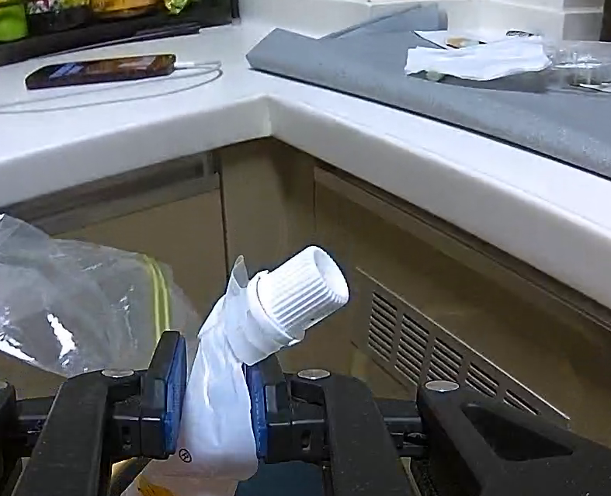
Q1. What is the direct line distance between the white spouted pouch at pixel (223, 392) and point (442, 33) in cm? Just the number.
A1. 69.6

Q2. What's the range from the camera to the white spouted pouch at pixel (223, 392) in cm? Just the number.
A2. 11.2

Q3. Give the depth of the grey mat at pixel (573, 128) relative to the camera. Use cm. Just the number.
A3. 35.6

Q4. Camera distance of point (396, 306) in cm? Just the number.
A4. 47.0

Q5. Quick one: point (442, 33) nearer the lens than point (307, 159)? Return a boolean.
A5. false

Q6. Looking at this photo, what's the depth of point (338, 355) in cm? Just the number.
A6. 57.3

